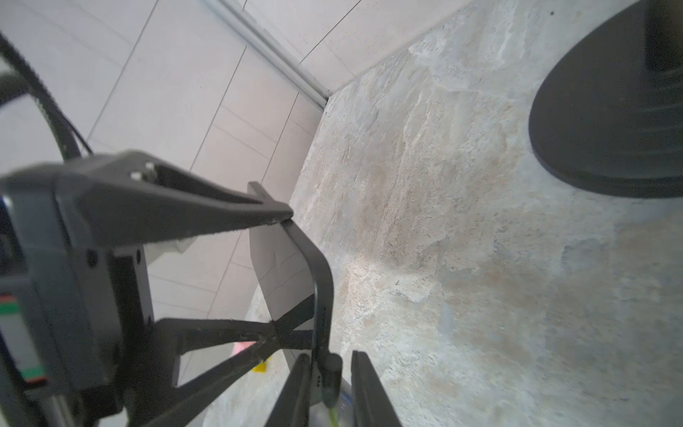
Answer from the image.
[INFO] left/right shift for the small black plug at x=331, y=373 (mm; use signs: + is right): -5
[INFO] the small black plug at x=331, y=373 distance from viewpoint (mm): 83
